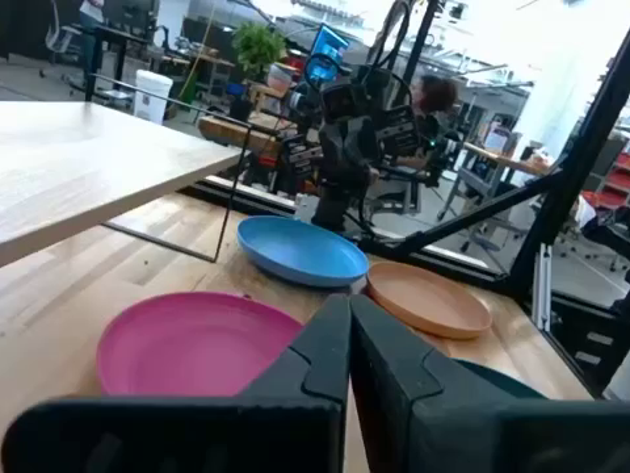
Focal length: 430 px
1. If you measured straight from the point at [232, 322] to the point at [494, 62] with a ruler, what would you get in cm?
My estimate is 445.8 centimetres.
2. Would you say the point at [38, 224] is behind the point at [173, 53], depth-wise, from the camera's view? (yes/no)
no
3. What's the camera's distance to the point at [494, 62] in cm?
Roughly 409.4 centimetres from the viewpoint.
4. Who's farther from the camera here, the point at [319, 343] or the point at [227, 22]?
I think the point at [227, 22].
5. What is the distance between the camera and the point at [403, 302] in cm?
Depth: 60.4 centimetres.
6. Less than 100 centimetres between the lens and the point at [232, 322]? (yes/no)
yes
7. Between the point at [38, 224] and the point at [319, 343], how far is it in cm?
Looks like 18.2 centimetres.
